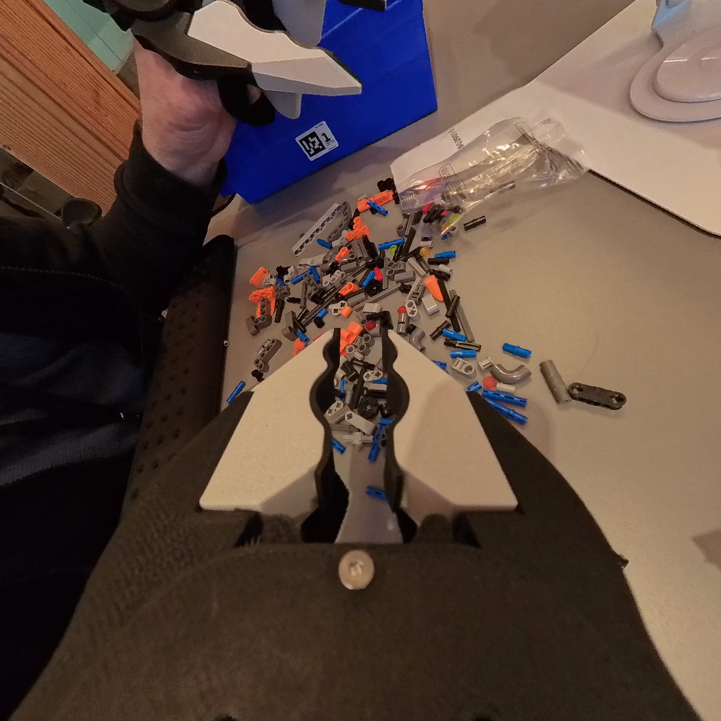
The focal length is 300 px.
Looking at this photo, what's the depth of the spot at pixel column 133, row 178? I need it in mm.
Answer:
Around 299 mm.
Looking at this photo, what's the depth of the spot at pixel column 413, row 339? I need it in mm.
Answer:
Around 214 mm.
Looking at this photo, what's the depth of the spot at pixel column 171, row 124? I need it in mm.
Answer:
Around 249 mm.
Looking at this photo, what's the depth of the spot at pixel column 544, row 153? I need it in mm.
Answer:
Around 228 mm.
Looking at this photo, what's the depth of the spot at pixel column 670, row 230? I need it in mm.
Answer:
Around 172 mm.
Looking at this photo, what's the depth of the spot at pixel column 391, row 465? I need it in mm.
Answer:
Around 73 mm.
